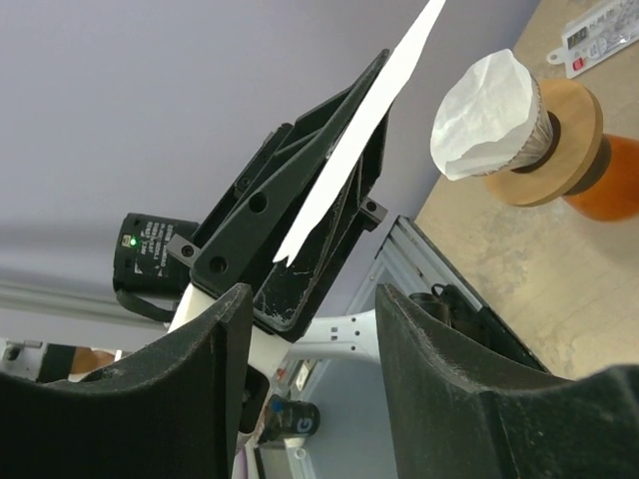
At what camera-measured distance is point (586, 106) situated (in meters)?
0.360

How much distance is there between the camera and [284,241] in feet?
0.637

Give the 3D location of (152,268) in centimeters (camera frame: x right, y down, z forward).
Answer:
(-10.4, 1.8, 26.7)

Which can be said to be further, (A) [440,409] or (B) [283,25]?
(B) [283,25]

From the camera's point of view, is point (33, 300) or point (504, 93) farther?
point (33, 300)

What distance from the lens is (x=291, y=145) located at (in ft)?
0.759

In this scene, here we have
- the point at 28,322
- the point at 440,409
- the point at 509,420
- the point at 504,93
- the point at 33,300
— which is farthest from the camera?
the point at 28,322

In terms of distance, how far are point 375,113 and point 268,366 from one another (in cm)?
12.5

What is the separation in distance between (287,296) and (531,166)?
303mm

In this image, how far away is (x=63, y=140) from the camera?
1.896ft

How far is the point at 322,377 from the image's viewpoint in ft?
2.984

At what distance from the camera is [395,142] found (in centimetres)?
71.7

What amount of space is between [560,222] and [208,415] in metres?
0.532

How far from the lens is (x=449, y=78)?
68.1cm

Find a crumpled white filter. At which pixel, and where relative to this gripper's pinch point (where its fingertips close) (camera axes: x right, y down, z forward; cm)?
(525,131), offset (16.3, -10.2, 18.9)

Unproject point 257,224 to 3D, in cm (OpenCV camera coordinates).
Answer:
(-2.8, -0.7, 19.3)

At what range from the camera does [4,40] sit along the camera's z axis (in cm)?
50.2

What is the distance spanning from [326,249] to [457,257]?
1.643 feet
